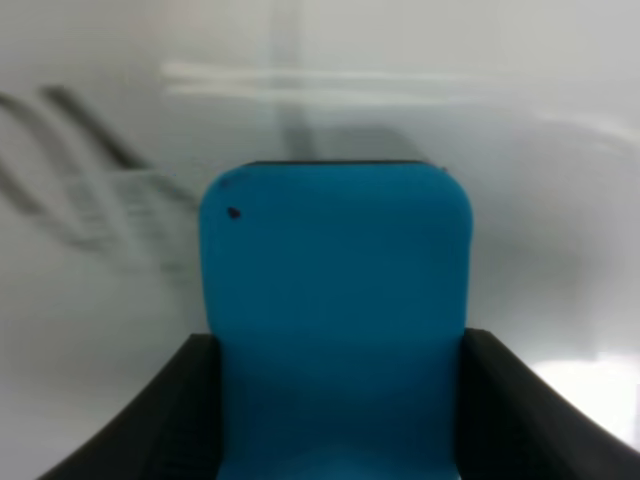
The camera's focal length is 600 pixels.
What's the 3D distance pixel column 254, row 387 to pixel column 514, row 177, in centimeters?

6.8 centimeters

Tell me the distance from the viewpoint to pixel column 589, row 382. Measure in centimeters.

13.5 centimeters

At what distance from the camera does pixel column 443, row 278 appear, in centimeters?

11.2 centimeters

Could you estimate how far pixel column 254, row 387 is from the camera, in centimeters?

11.6 centimeters

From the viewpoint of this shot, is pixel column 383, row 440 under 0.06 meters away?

No

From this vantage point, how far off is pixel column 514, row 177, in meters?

0.125 meters

